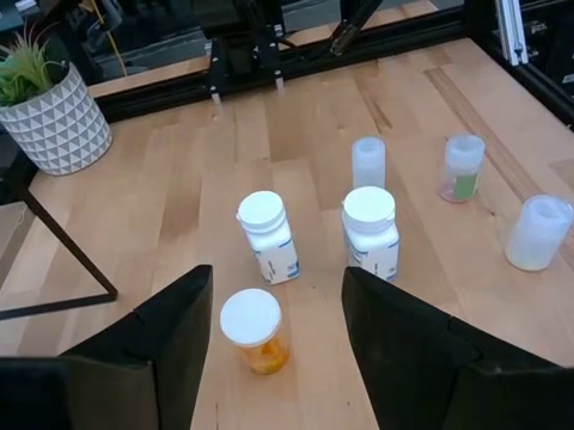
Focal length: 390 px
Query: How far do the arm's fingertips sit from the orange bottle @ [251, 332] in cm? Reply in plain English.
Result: approx 17.9 centimetres
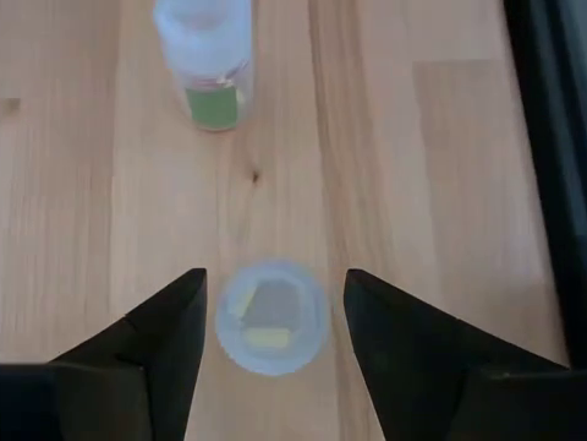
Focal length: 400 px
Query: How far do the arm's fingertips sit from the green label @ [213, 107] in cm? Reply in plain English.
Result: approx 8.6 centimetres
